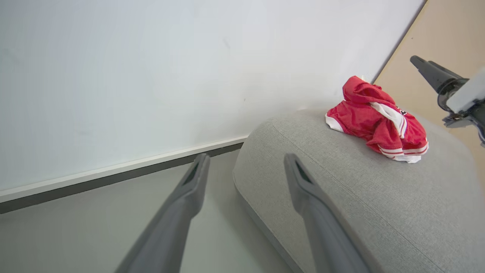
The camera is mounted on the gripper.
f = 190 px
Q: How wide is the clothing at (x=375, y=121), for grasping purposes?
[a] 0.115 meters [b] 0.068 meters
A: [a] 0.115 meters
